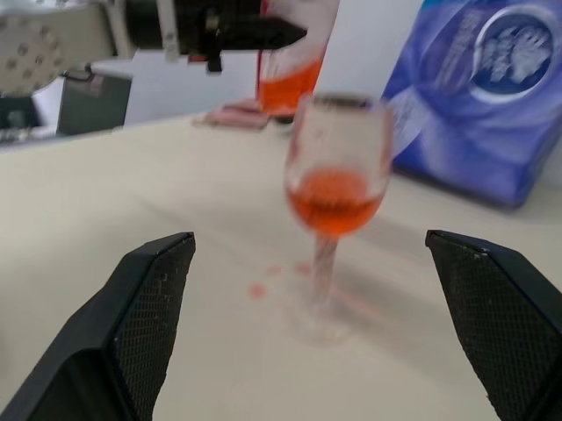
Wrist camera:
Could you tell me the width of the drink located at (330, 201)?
52 mm
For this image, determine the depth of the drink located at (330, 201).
229 mm
